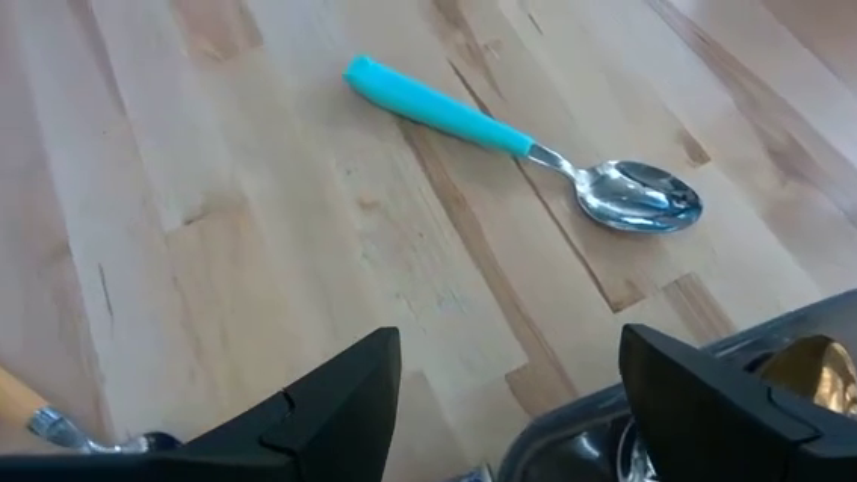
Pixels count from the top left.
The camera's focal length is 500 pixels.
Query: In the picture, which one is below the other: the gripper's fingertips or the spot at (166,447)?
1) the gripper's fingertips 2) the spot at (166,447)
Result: 2
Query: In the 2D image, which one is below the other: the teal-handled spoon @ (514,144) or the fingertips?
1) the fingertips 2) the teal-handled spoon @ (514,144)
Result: 1
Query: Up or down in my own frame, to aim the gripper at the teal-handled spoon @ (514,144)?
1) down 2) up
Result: 2
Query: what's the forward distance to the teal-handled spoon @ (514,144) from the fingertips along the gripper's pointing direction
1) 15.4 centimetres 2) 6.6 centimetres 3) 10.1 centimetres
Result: 1
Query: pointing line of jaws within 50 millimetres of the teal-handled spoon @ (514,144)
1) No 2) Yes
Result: 2
